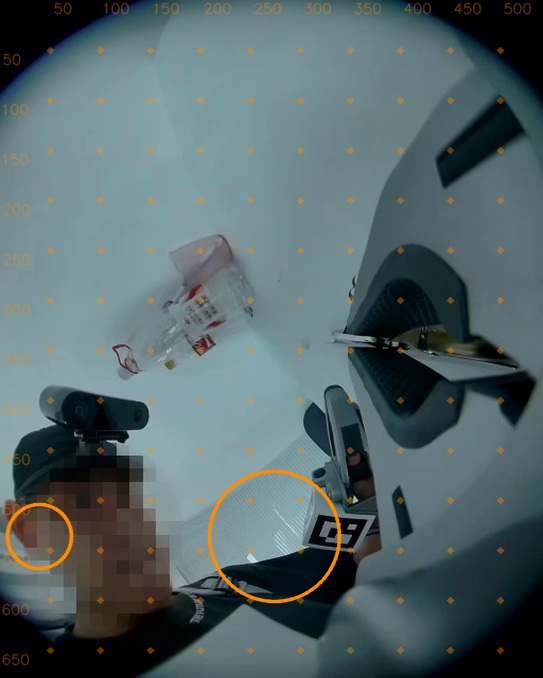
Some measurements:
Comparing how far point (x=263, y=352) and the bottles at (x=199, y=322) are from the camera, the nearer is the bottles at (x=199, y=322).
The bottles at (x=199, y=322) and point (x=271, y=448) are 110.9 cm apart.
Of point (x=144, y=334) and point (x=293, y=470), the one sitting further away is point (x=293, y=470).
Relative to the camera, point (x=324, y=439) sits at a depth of 88.8 cm.
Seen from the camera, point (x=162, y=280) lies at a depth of 27.1 cm.
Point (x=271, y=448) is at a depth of 102.9 cm.
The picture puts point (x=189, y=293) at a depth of 28.2 cm.
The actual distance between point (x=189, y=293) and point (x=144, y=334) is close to 14.0 cm.
